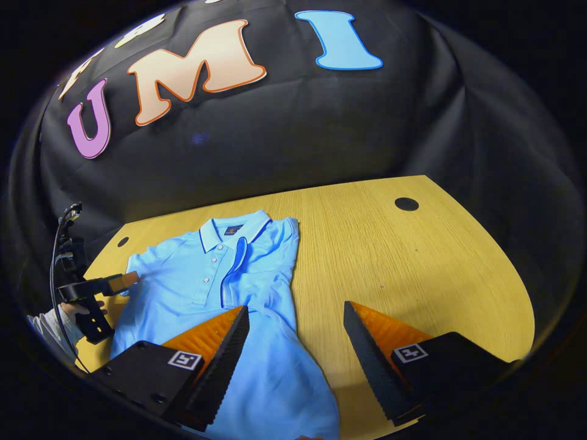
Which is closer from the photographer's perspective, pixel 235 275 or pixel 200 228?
pixel 235 275

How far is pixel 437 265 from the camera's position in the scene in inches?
9.23

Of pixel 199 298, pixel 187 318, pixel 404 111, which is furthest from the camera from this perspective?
pixel 404 111

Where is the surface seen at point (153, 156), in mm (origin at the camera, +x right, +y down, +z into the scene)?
(-384, -201, 409)

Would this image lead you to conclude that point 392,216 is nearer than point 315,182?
Yes

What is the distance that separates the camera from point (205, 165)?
45.0cm

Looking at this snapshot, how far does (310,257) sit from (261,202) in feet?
0.807

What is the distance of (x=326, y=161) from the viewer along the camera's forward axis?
1.556 feet

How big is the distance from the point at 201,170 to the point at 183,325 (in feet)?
1.352

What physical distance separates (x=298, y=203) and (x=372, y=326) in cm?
38.0

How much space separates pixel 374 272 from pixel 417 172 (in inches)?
17.94

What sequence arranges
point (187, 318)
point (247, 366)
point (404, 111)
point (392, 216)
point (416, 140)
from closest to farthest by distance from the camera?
point (247, 366) < point (187, 318) < point (392, 216) < point (404, 111) < point (416, 140)

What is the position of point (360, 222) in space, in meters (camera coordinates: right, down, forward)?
(0.128, 0.006, 0.358)

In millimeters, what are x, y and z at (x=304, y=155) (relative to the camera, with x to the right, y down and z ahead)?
(26, -181, 459)

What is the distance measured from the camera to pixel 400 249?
0.925ft

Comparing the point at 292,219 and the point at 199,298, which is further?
the point at 292,219

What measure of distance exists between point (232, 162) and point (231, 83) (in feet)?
0.757

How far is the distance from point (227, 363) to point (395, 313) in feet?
0.692

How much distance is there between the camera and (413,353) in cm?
5.6

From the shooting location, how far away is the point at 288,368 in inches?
6.31

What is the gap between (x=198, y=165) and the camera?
44.8 centimetres

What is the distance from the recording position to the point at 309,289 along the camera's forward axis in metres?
0.256

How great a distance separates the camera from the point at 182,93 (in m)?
0.312
